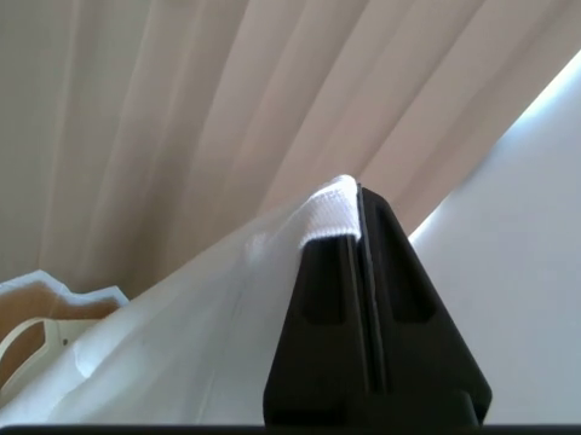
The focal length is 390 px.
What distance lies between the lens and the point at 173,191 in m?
0.987

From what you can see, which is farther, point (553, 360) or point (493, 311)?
point (493, 311)

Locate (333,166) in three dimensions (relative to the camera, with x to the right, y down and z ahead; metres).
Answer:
(0.102, -0.122, 0.931)

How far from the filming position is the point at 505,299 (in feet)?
2.517

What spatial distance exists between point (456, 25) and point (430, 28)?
4.8 cm

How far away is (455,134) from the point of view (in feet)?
2.796

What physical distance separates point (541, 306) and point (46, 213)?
1.153 m

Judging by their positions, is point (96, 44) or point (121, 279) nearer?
point (96, 44)

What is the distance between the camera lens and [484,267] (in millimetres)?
830

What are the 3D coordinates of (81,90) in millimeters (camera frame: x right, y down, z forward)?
(-415, -255, 820)

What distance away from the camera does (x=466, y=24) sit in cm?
69.5

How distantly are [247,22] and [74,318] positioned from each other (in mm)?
975

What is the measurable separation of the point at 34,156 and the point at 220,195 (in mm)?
410

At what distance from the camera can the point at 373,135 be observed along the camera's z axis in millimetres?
872

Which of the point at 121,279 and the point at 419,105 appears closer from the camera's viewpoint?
the point at 419,105

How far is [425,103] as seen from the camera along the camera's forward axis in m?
0.804

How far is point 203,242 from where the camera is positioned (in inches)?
43.48

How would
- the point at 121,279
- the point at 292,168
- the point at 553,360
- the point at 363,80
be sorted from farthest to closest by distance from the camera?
the point at 121,279, the point at 292,168, the point at 363,80, the point at 553,360

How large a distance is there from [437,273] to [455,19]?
22.48 inches

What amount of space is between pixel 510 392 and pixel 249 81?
0.780 meters

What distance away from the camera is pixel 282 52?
0.760 metres

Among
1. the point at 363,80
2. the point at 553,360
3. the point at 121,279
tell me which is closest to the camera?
the point at 553,360

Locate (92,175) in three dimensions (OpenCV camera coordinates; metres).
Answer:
(-0.454, -0.097, 0.947)
